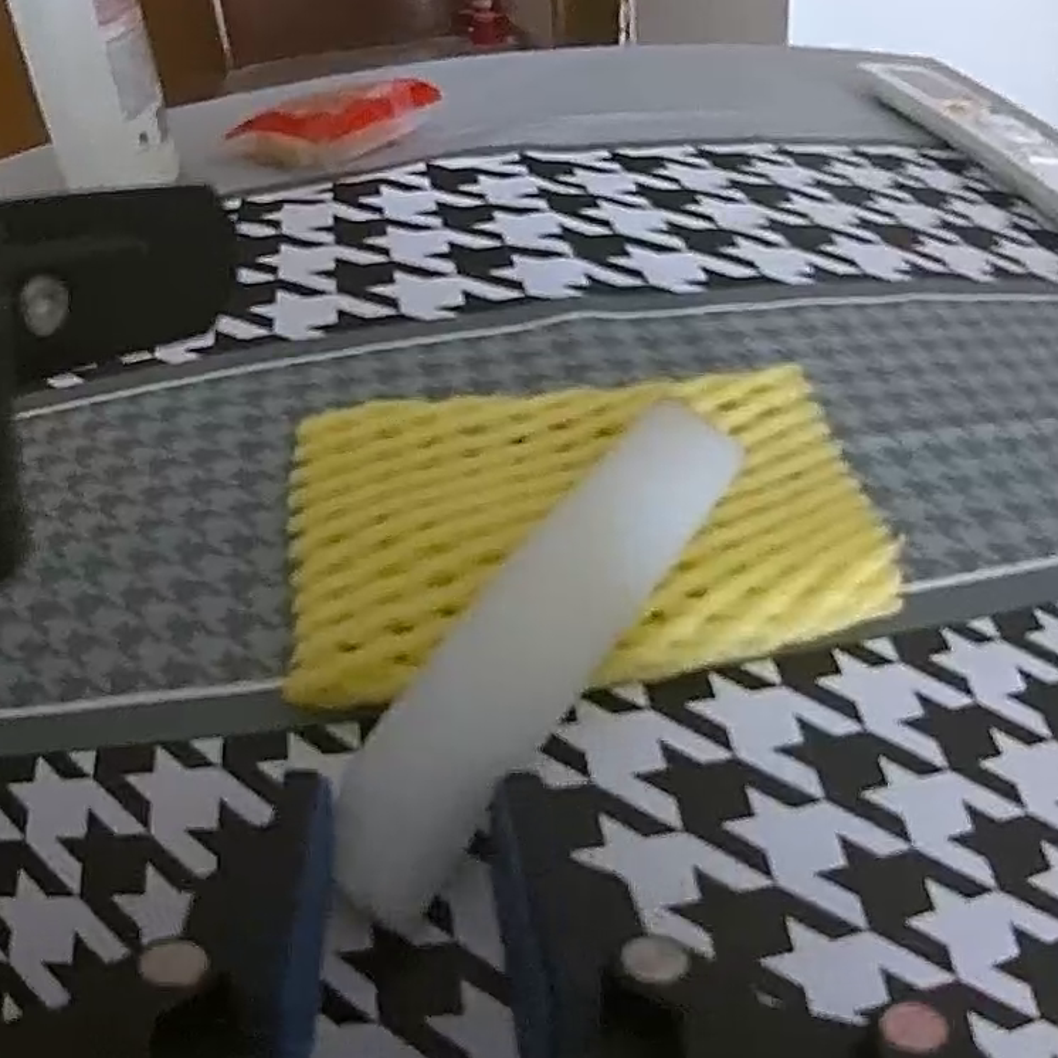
Should someone behind the camera, looking the same way, grab the white remote with their right or left hand if they want to reach across their body? Format: JSON
Answer: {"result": "left"}
To set a cup down as far from the white remote as possible, which side of the image should it go on, left or right? Format: JSON
Answer: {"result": "left"}
